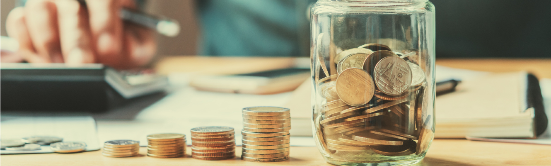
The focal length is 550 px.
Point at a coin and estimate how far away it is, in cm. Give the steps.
Pixel: (377, 139)
Endpoints: (352, 136), (403, 142)
Apparent span = √((403 − 352)² + (142 − 136)²) = 51 px
Physical span ≈ 2.4 cm
Distance = focal length × physical span / apparent span = 550 × 2.4 / 51 = 25.9 cm
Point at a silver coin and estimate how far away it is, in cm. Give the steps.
Pixel: (42, 140)
Endpoints: (21, 140), (63, 139)
Apparent span = √((63 − 21)² + (140 − 139)²) = 42 px
Physical span ≈ 2.5 cm
Distance = focal length × physical span / apparent span = 550 × 2.5 / 42 = 32.7 cm
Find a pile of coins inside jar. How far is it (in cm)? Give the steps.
Pixel: (371, 102)
Endpoints: (315, 72), (432, 137)
Apparent span = √((432 − 315)² + (137 − 72)²) = 134 px
Physical span ≈ 6.4 cm
Distance = focal length × physical span / apparent span = 550 × 6.4 / 134 = 26.3 cm
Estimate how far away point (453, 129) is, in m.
0.35
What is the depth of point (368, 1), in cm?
27.7
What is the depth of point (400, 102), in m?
0.27
